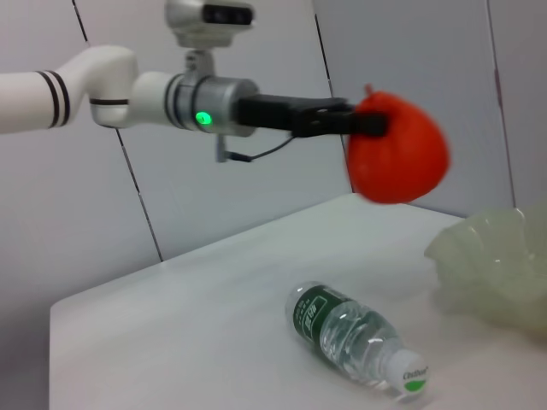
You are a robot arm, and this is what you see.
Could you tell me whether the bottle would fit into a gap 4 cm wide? nope
